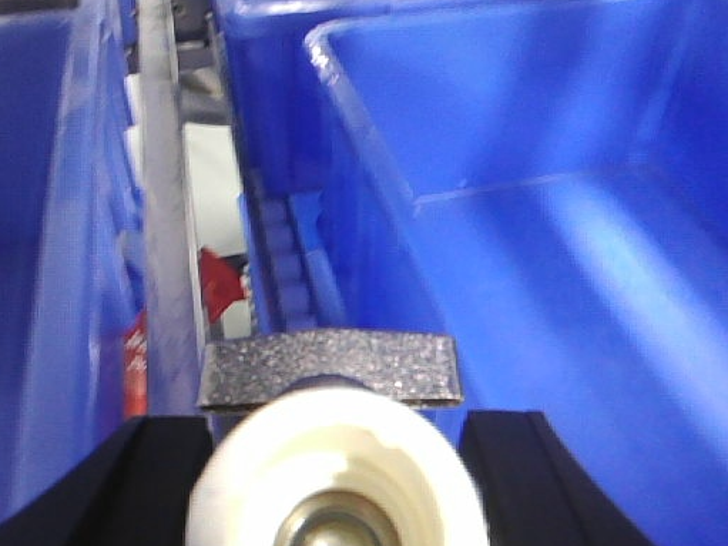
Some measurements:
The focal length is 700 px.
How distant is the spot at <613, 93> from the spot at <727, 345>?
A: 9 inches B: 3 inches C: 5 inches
A

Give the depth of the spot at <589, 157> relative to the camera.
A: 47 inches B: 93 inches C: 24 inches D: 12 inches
C

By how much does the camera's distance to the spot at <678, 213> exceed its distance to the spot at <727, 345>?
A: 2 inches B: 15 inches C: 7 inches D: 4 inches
D

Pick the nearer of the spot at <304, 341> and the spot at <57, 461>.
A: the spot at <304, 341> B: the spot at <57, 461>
A

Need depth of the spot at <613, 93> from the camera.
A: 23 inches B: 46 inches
A

